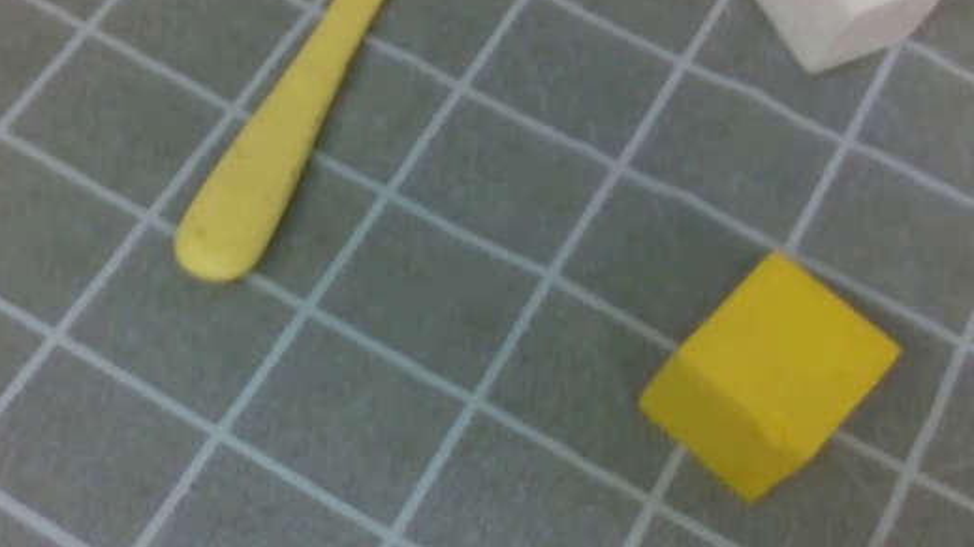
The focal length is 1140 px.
- is the yellow cube thinner than 9.1 centimeters across
(Y/N)
- Y
